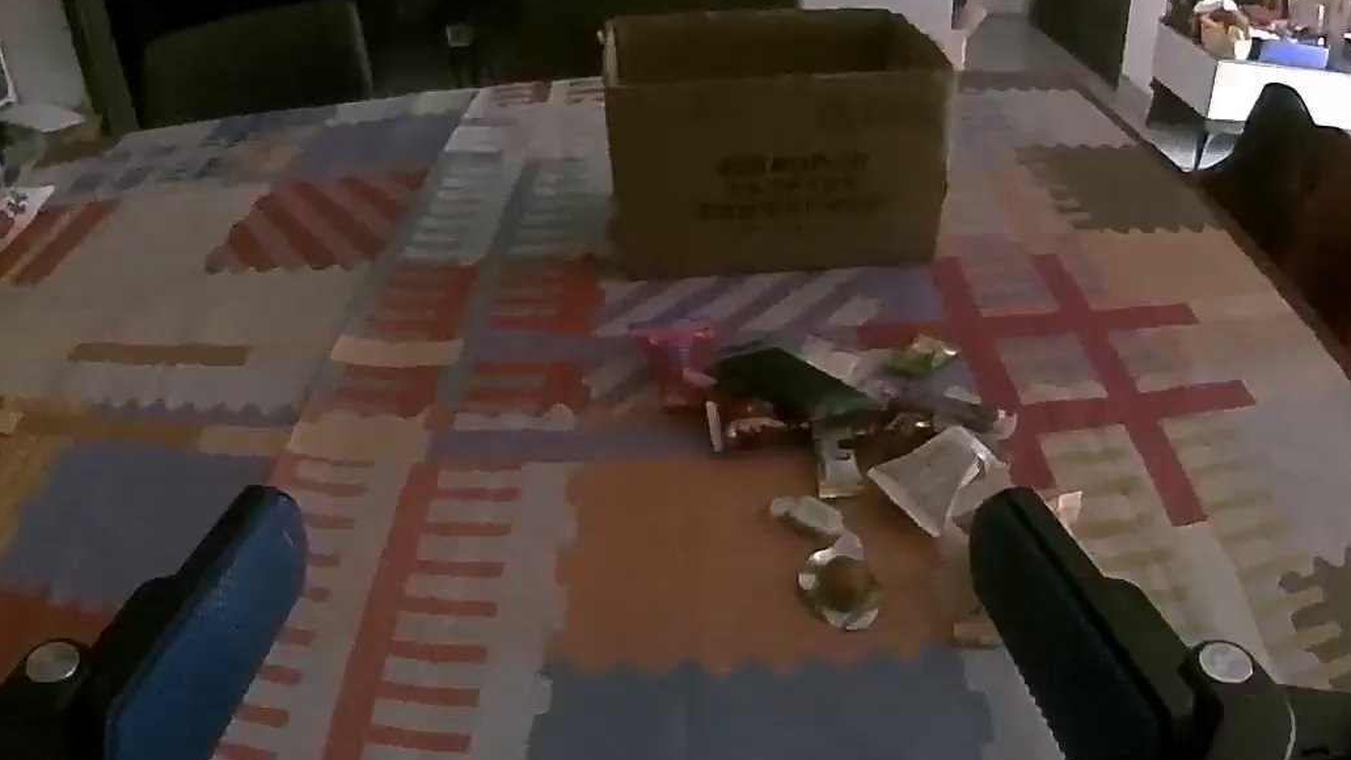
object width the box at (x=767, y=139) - 8.9 in
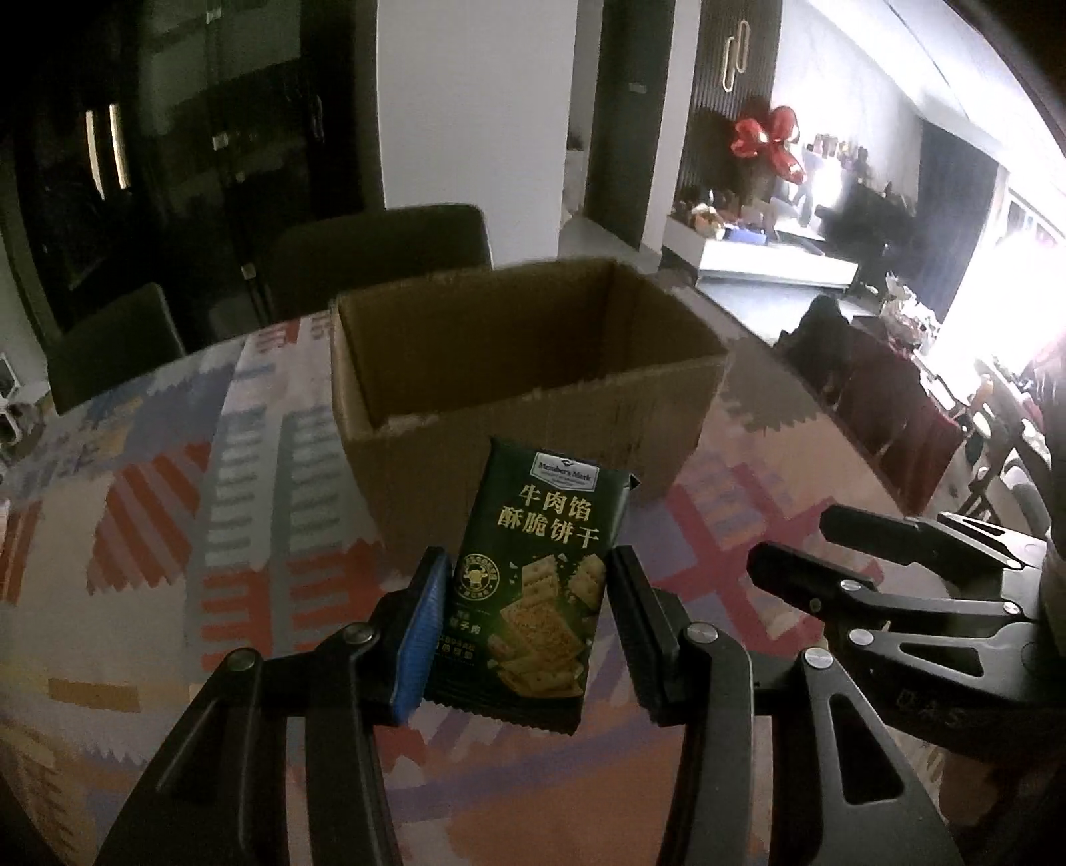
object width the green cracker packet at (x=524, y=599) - 1.7 in
